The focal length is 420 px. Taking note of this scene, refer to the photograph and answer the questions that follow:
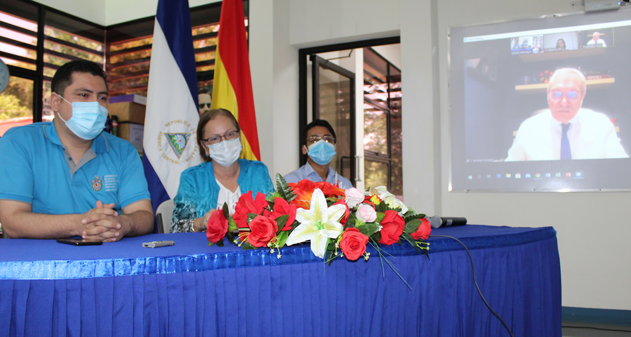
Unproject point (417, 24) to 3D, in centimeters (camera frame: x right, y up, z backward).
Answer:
(83, 117, -338)

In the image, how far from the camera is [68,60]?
4.28m

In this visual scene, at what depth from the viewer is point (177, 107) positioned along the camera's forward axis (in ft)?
9.78

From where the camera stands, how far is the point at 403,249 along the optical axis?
1.12 metres

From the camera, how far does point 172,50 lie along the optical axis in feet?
9.93

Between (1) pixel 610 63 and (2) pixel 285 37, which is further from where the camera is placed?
(2) pixel 285 37

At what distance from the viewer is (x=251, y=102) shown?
3.25m

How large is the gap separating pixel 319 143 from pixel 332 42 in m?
1.63

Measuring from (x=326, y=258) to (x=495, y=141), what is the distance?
110 inches

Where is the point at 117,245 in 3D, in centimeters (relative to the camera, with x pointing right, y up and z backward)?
(-54, -21, -113)

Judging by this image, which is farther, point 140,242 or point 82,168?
point 82,168

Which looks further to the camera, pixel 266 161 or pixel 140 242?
pixel 266 161

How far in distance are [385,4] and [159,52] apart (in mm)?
1932

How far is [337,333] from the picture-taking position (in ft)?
3.31

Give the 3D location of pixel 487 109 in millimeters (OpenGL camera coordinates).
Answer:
(1392, 480, -3365)

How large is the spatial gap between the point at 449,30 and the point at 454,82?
0.44m

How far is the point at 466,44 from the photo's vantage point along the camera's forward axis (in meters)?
3.45

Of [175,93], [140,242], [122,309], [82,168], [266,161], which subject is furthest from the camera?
[266,161]

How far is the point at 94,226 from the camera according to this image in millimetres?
1259

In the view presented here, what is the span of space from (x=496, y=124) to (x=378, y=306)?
2.72m

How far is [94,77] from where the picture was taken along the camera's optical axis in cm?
166

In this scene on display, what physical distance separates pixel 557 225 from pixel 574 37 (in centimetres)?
144

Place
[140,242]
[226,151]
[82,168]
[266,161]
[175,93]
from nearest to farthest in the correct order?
[140,242]
[82,168]
[226,151]
[175,93]
[266,161]
